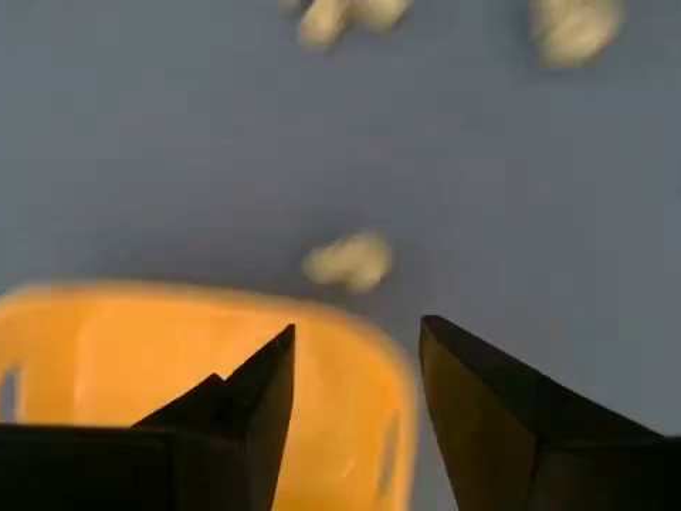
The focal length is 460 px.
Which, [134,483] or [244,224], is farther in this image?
[244,224]

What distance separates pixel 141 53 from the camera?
200mm

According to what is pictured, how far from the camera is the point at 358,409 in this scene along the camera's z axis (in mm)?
209

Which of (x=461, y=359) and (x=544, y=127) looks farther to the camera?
(x=544, y=127)

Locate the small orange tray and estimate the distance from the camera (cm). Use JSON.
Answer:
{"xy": [131, 371], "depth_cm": 20.7}

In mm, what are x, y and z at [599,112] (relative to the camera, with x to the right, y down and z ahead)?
(111, -62, 207)

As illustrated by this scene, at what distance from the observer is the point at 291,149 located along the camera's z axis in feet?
0.67

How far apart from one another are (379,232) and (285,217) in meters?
0.04

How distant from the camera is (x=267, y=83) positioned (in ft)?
0.66

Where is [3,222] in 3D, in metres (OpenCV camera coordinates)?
(-0.159, -0.016, 0.203)

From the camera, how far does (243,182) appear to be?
0.672 ft

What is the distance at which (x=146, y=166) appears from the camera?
203 mm

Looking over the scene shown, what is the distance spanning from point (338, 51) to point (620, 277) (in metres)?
0.16

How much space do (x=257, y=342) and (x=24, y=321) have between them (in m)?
0.09

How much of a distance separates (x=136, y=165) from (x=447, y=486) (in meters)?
0.21

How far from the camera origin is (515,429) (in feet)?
0.22

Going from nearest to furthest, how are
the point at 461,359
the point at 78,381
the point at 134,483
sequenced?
the point at 134,483 → the point at 461,359 → the point at 78,381

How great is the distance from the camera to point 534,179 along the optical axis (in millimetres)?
208
